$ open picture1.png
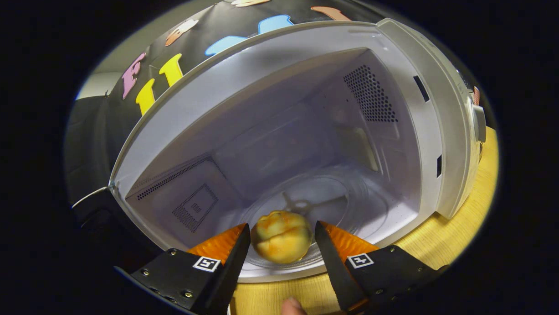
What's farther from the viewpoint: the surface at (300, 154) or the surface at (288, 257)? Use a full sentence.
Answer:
Checking the surface at (300, 154) against the surface at (288, 257), the farther from the camera turns out to be the surface at (300, 154).
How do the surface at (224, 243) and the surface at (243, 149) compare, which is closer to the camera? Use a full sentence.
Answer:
Weighing the surface at (224, 243) against the surface at (243, 149) for camera distance, the nearer is the surface at (224, 243).
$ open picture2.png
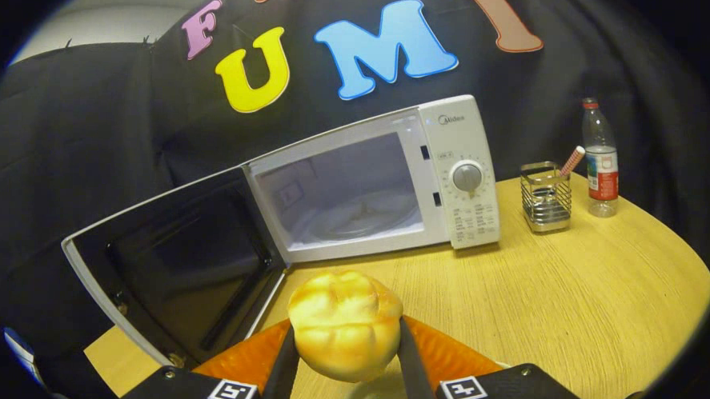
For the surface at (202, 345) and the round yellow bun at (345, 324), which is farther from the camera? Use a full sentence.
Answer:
Depth comparison of the surface at (202, 345) and the round yellow bun at (345, 324): the farther is the surface at (202, 345).
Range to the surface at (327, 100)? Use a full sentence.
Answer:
In camera coordinates, the surface at (327, 100) has a depth of 68.1 cm.
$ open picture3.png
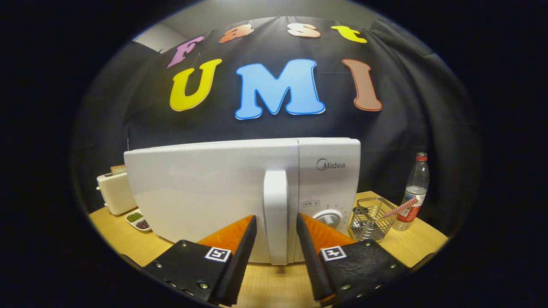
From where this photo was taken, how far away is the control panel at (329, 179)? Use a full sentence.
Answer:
The distance from the camera to the control panel at (329, 179) is 13.1 cm.
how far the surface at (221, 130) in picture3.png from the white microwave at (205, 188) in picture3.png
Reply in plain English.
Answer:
Straight-line distance, the surface at (221, 130) in picture3.png to the white microwave at (205, 188) in picture3.png: 40.7 cm.
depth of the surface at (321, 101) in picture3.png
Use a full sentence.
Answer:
The distance between the lens and the surface at (321, 101) in picture3.png is 43.9 cm.
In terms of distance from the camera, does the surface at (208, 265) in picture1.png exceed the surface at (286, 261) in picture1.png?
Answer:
Nope
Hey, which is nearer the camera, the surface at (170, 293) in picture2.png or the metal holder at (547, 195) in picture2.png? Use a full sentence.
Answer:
Of the surface at (170, 293) in picture2.png and the metal holder at (547, 195) in picture2.png, the camera is closer to the surface at (170, 293) in picture2.png.
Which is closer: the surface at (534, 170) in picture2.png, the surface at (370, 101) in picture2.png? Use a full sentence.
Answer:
Comparing the surface at (534, 170) in picture2.png with the surface at (370, 101) in picture2.png, the nearer to the camera is the surface at (534, 170) in picture2.png.
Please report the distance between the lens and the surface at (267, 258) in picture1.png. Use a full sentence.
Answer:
The surface at (267, 258) in picture1.png appears at a camera distance of 11.0 cm.
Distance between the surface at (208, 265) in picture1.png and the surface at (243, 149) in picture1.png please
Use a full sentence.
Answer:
The surface at (208, 265) in picture1.png and the surface at (243, 149) in picture1.png are 27.5 cm apart.
